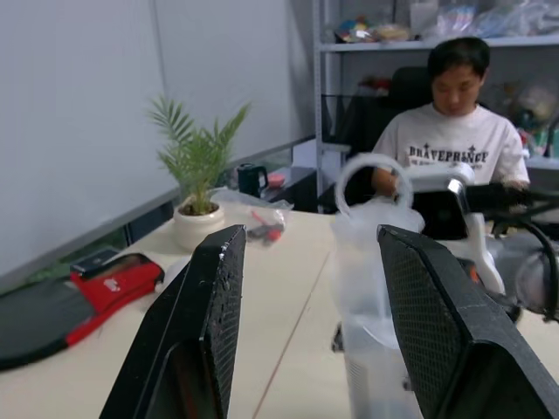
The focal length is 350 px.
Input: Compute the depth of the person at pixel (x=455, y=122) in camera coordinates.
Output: About 1.134 m.
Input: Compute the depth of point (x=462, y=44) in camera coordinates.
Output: About 0.975 m.
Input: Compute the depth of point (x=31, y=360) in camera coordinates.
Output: About 0.410 m.
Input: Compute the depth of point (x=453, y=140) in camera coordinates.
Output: About 1.142 m.
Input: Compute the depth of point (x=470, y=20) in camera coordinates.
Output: About 1.334 m.
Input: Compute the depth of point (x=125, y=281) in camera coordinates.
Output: About 0.535 m.
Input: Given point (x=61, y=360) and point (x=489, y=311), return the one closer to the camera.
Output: Point (x=489, y=311).
